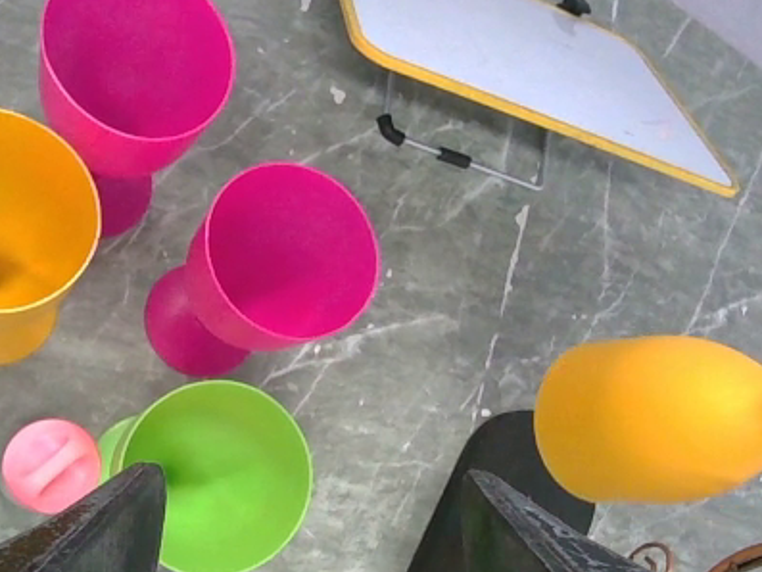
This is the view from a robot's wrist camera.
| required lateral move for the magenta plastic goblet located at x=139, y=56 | left |
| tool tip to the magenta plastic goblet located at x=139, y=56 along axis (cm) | 28.4 |
